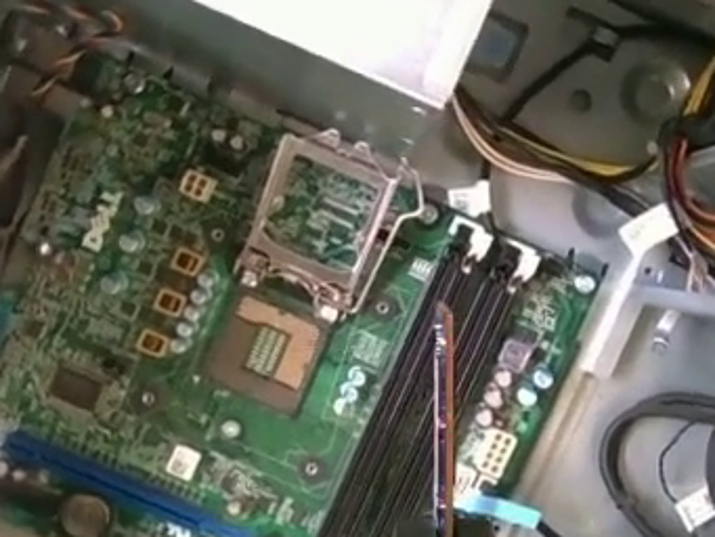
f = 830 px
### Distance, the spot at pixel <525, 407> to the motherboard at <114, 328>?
Just about 0.177 meters.

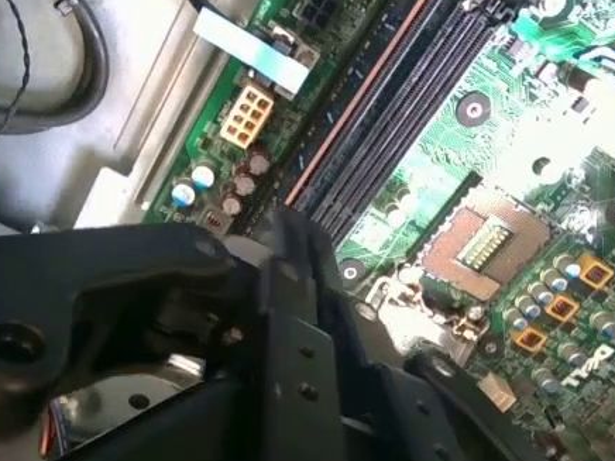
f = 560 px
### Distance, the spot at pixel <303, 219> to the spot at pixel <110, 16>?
Just about 0.101 meters.

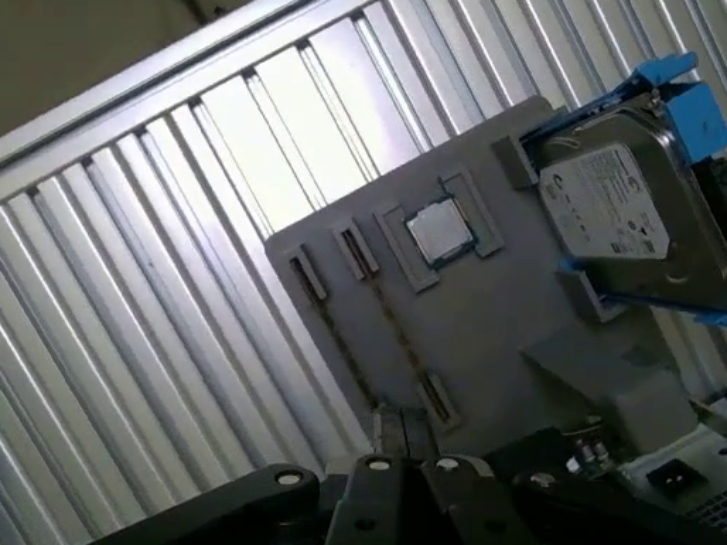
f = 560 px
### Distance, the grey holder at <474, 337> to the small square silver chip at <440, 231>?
Just about 0.074 meters.

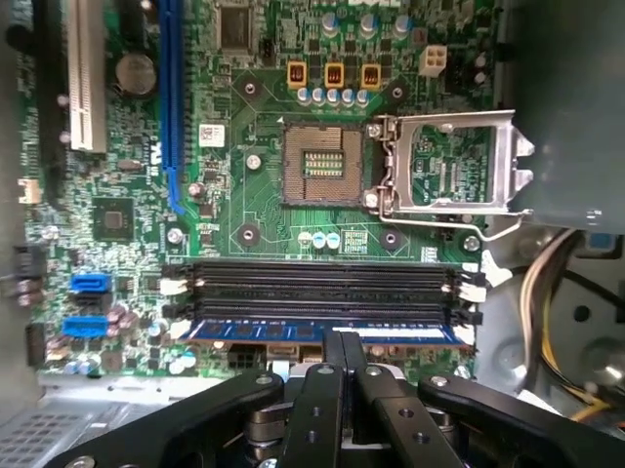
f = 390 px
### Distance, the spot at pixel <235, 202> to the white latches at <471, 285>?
Just about 0.127 meters.

